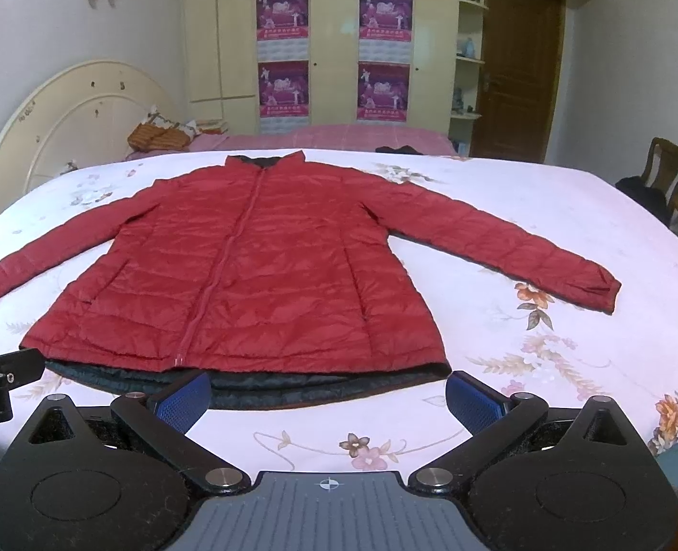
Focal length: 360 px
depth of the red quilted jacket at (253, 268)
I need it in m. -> 0.354 m
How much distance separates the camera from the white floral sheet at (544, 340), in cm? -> 35.0 cm
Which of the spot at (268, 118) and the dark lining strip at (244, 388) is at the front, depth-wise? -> The dark lining strip at (244, 388)
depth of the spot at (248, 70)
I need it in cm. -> 222.4 cm
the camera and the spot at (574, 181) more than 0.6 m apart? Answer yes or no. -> Yes
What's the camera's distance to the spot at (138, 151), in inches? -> 66.0 in
